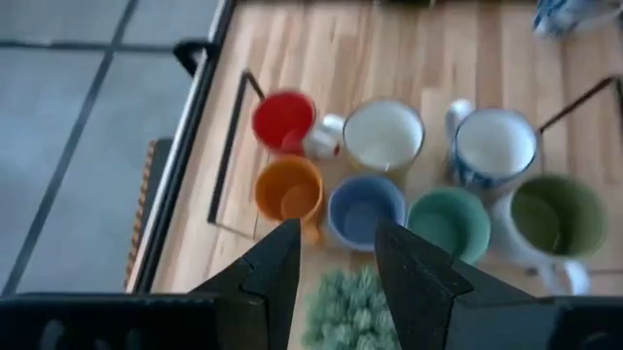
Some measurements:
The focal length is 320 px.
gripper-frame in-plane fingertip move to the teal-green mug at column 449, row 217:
Right 6.7 inches, down 5.4 inches.
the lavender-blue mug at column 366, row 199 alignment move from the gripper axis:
Right 2.4 inches, down 4.8 inches.
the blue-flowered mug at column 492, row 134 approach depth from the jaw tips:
10.0 inches.
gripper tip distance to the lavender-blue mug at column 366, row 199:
13.1 inches.
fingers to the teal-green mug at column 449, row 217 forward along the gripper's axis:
11.0 inches.
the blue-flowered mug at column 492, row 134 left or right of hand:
Right.
